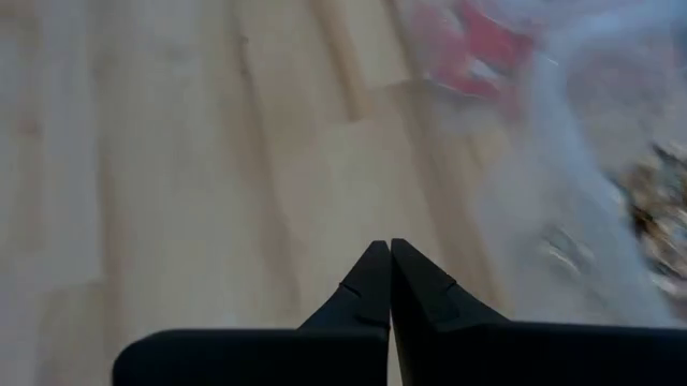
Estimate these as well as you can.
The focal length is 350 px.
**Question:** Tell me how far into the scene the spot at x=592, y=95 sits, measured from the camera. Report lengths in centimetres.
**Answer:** about 29.8 cm

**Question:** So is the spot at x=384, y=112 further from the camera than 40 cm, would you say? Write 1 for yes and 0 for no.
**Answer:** 0

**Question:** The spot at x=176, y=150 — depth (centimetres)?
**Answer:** about 28.6 cm

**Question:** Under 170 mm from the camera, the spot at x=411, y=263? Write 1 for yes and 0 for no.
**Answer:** 1

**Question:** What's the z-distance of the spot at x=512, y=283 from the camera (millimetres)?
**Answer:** about 253 mm

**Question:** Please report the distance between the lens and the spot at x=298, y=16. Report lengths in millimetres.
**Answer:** about 326 mm

